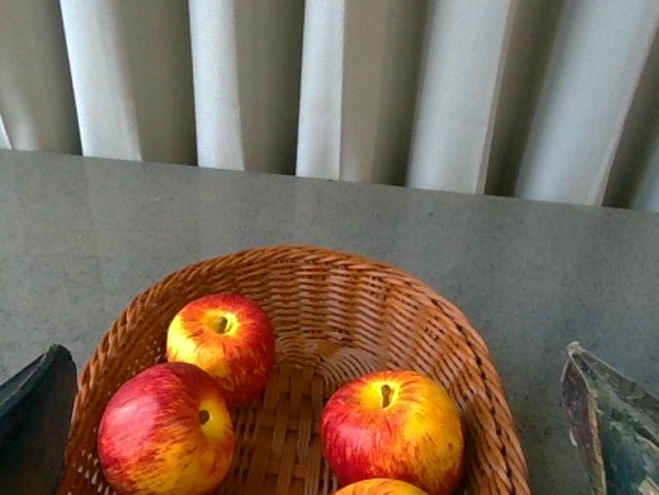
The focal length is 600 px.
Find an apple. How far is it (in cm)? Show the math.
Position in the image: (166, 424)
Edges: (99, 455), (229, 416)
Apparent size = sqrt((229 - 99)**2 + (455 - 416)**2) = 136 px
Real size ~ 7.0 cm
Distance = focal length * real size / apparent size = 600 * 7.0 / 136 = 30.9 cm
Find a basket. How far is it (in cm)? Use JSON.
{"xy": [352, 316], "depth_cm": 44.2}
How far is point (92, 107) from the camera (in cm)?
72.2
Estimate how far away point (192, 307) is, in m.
0.383
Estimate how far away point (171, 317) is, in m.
0.416
